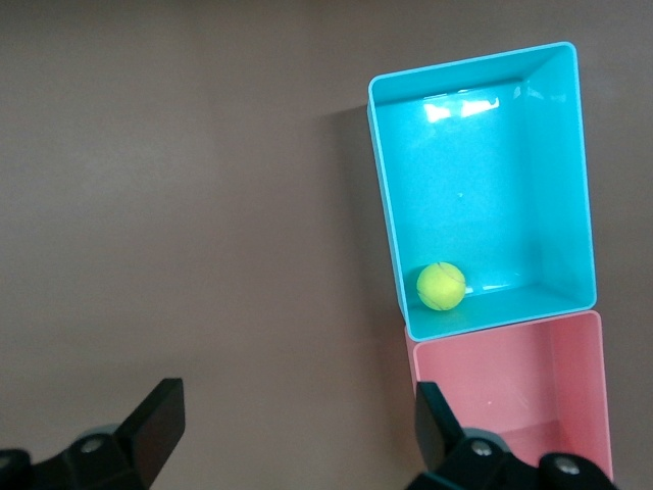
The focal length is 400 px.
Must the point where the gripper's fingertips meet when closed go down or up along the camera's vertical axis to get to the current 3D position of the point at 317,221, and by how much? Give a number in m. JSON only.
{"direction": "up", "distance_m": 0.096}

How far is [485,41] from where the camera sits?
0.526 m

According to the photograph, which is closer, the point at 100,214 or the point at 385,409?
the point at 100,214

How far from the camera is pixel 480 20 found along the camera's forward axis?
522mm

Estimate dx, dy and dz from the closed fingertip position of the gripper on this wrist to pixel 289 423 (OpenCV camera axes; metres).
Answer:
(-0.051, 0.214, 0.447)

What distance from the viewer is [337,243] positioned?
22.31 inches

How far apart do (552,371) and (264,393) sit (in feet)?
1.454

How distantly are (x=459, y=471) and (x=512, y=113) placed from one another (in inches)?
21.78

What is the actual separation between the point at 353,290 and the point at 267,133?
252 millimetres

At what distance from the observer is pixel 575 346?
53.8 cm

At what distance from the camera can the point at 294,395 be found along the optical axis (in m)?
0.603

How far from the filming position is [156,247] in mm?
561

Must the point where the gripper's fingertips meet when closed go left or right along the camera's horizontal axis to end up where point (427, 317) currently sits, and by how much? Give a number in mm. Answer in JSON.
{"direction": "right", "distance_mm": 146}

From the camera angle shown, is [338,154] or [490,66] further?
[338,154]

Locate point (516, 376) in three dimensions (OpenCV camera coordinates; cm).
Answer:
(28.8, 19.9, 60.3)

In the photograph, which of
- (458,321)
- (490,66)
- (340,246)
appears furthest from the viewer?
(340,246)

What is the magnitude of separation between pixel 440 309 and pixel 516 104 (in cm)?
30.2

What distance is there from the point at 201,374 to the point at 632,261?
664mm

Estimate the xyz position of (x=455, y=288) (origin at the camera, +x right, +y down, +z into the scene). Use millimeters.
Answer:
(168, 56, 524)

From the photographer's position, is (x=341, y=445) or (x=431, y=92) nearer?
(x=431, y=92)

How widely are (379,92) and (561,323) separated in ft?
1.352

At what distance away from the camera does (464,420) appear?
0.613 meters

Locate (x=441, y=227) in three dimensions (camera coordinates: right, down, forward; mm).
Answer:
(161, -28, 569)

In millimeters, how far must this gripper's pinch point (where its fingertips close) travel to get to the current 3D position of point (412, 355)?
396

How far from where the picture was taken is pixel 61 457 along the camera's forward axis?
0.103 meters

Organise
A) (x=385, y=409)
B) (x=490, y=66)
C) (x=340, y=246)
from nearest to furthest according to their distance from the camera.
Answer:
(x=490, y=66), (x=340, y=246), (x=385, y=409)

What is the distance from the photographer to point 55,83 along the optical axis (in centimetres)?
52.1
